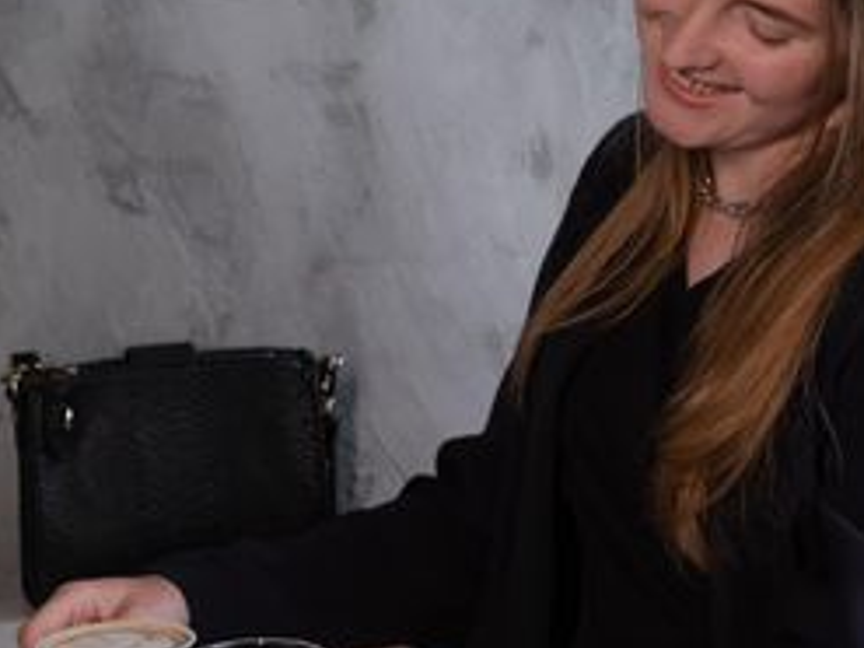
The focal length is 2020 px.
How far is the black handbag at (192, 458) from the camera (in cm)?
145.0
